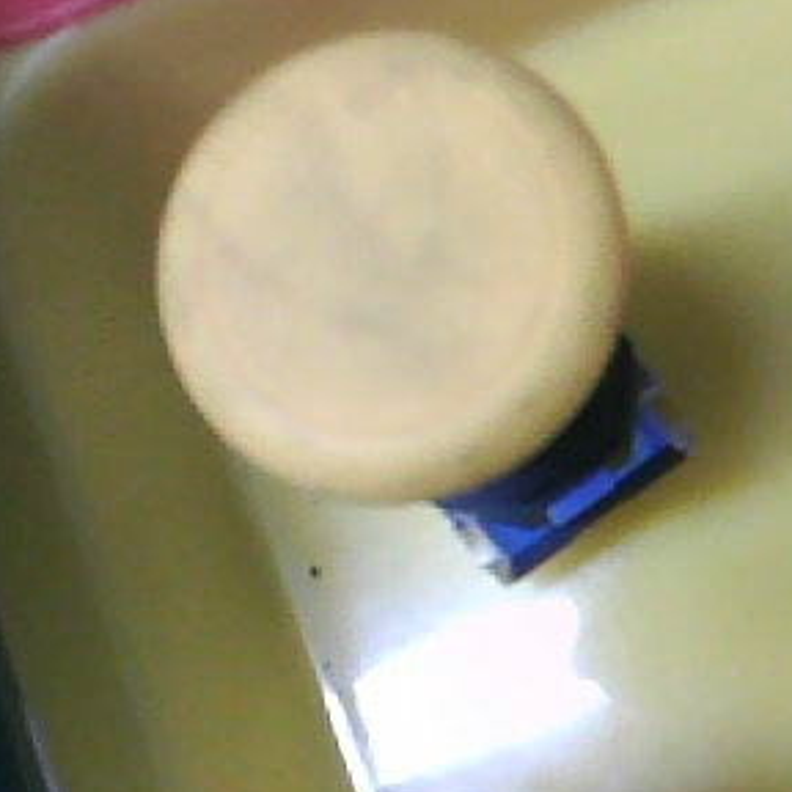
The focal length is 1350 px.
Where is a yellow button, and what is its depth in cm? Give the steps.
Pixel: (394, 240)
Edges: (391, 31), (391, 499)
Apparent size = 499 - 31 = 468 px
Physical size ≈ 3.7 cm
Depth = focal length * physical size / apparent size = 1350 * 3.7 / 468 = 10.7 cm
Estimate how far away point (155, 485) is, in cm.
17.4
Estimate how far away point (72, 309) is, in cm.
17.1
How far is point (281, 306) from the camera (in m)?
0.107
